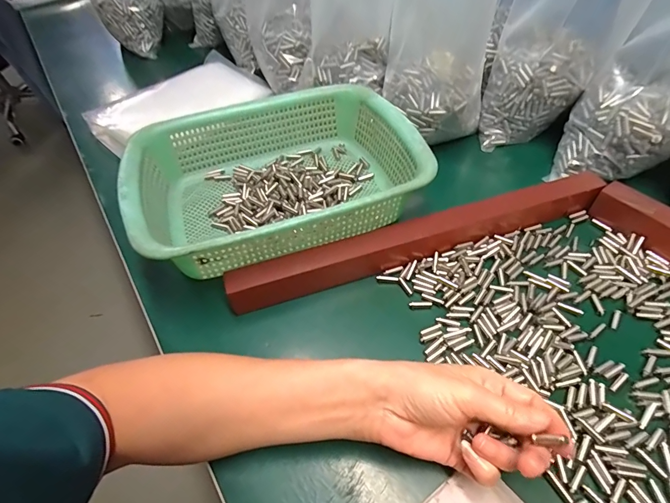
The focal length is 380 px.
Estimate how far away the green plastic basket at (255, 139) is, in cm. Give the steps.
Endpoints: (122, 219), (430, 149)
Actual size ~ 35.3 cm
Size in pixels = sqrt((430 - 122)**2 + (219 - 149)**2) = 316 px
Depth = focal length * actual size / size in pixels = 380 * 35.3 / 316 = 42.4 cm
